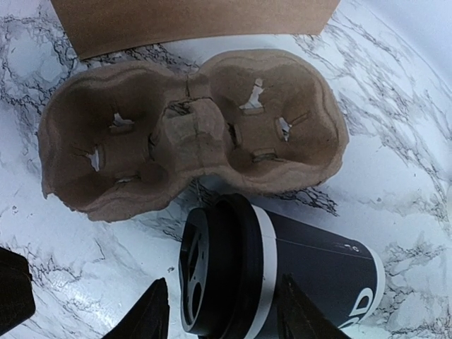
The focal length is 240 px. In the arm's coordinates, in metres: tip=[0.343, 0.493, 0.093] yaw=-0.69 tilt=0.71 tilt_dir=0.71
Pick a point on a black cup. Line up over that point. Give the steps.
Black cup: pixel (239, 248)
Spot straight below the gripper: (222, 291)
Offset right in the picture ≈ 0.007 m
Offset up in the picture ≈ 0.018 m
Picture right, in the arm's axes = (cos(yaw), sin(yaw)) = (cos(-0.69), sin(-0.69)) = (0.771, -0.637)
Picture up, in the arm's axes = (-sin(yaw), cos(yaw)) = (0.637, 0.771)
Move = offset right * picture right + offset up * picture up = 0.007 * (0.771, -0.637) + 0.018 * (0.637, 0.771) = (0.017, 0.009) m
Target = tip + move = (0.343, 0.493) + (0.017, 0.009) = (0.360, 0.502) m
Distance to move = sqrt(0.017^2 + 0.009^2) = 0.019 m
Lined up before moving (within 0.02 m)? 0.019 < 0.02, so yes
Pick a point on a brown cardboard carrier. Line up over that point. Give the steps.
Brown cardboard carrier: pixel (186, 127)
Spot straight below the gripper: (222, 291)
Offset right in the picture ≈ -0.015 m
Offset up in the picture ≈ 0.085 m
Picture right, in the arm's axes = (cos(yaw), sin(yaw)) = (cos(-0.69), sin(-0.69)) = (0.771, -0.637)
Picture up, in the arm's axes = (-sin(yaw), cos(yaw)) = (0.637, 0.771)
Move = offset right * picture right + offset up * picture up = -0.015 * (0.771, -0.637) + 0.085 * (0.637, 0.771) = (0.043, 0.075) m
Target = tip + move = (0.343, 0.493) + (0.043, 0.075) = (0.386, 0.568) m
Distance to move = sqrt(0.043^2 + 0.075^2) = 0.086 m
Lined up before moving (within 0.02 m)? 0.086 >= 0.02, so no
